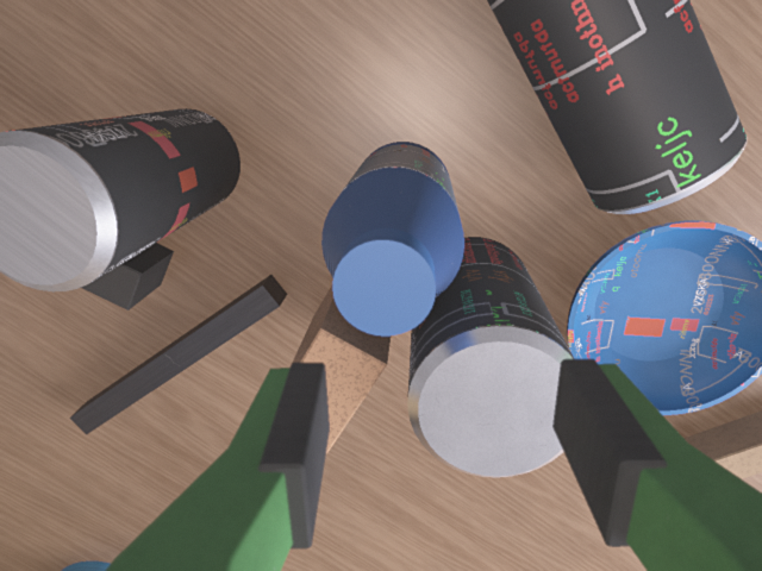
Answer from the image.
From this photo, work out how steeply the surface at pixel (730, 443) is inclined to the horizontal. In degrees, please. 90°.
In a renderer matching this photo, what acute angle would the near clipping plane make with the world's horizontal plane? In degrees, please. 22°.
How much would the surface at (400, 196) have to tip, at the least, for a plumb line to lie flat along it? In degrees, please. 25°.
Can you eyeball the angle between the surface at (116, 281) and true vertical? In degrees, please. 90°.
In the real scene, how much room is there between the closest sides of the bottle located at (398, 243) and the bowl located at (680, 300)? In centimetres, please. 7.5 cm.
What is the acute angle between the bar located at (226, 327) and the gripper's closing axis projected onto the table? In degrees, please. 34°.
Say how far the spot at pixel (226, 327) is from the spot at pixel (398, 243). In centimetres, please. 18.7 cm.
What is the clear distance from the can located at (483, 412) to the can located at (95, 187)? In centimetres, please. 11.0 cm.
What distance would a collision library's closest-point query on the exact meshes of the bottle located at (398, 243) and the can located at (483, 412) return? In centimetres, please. 1.0 cm.
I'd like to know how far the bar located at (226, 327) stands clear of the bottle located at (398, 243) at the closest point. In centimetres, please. 6.5 cm.
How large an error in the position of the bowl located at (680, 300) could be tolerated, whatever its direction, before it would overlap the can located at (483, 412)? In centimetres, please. 1.6 cm.
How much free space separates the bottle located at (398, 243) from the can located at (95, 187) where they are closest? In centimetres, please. 6.2 cm.
